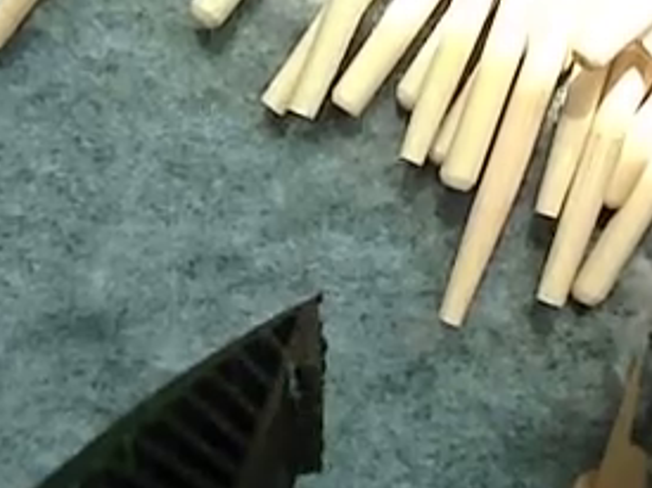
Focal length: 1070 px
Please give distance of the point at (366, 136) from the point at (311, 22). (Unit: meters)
0.023 meters.
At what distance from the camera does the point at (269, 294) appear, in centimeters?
19.4 centimeters.
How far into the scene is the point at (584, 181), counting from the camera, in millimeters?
182 millimeters.
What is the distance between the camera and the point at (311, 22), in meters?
0.193 meters.
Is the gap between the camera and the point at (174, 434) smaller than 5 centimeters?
No.
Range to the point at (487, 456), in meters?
0.186 meters.
